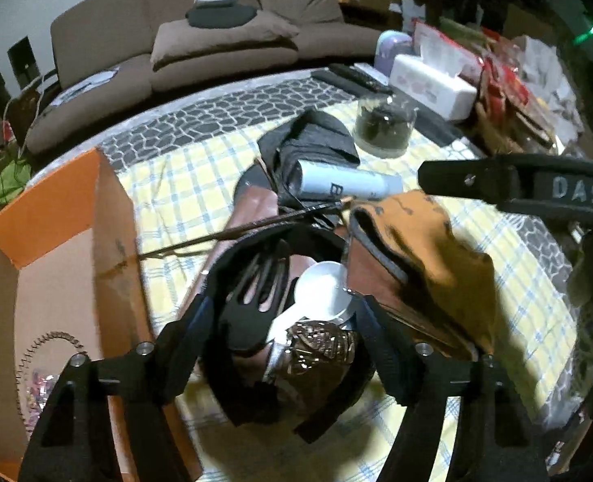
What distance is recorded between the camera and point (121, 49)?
780 mm

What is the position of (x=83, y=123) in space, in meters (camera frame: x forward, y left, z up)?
(0.589, 0.774, 0.425)

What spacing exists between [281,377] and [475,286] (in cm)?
16.8

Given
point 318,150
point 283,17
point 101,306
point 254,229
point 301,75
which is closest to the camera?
point 101,306

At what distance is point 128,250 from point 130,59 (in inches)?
50.14

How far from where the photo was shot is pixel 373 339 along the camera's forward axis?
95 millimetres

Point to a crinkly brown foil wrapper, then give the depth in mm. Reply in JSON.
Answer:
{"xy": [319, 349], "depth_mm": 164}

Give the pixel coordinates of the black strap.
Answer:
(326,409)

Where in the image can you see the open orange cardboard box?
(62,235)

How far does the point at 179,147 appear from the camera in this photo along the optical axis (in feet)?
1.060

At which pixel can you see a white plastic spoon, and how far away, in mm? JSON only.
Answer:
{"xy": [322, 296], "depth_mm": 181}

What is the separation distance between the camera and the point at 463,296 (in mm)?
153

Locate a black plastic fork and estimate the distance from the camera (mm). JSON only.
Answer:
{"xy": [254, 304], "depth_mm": 174}

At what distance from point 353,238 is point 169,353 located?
0.451 feet

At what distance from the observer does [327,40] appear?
869mm

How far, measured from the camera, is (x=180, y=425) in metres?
0.132

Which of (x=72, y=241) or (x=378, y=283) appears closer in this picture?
(x=378, y=283)

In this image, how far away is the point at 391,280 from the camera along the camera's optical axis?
15.6 centimetres

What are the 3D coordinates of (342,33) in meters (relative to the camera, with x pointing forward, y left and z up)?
(0.902, -0.241, 1.003)

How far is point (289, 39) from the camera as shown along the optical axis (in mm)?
786

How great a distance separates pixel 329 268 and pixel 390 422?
13.6cm

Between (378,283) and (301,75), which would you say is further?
(301,75)
